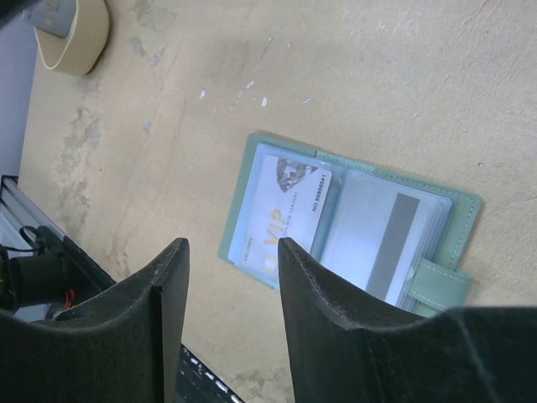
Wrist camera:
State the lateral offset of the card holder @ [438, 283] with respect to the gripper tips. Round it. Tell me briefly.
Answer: For the card holder: 11 centimetres to the right.
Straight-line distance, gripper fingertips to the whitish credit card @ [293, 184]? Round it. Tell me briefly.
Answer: Roughly 11 centimetres.
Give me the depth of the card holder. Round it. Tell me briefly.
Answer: 19 centimetres, roughly.
